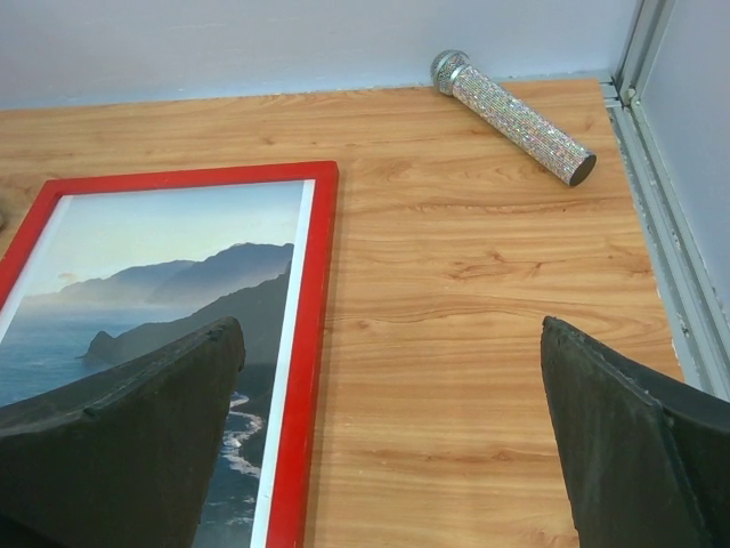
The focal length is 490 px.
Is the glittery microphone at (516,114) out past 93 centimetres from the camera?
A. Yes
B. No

B

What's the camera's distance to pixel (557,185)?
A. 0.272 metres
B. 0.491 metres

B

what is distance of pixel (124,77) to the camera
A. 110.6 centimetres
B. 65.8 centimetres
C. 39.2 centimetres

B

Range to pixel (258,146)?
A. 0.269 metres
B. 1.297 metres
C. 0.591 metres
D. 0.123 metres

C

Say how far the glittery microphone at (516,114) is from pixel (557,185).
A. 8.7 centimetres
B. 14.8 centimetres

A

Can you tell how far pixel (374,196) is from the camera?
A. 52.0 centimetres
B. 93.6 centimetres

A

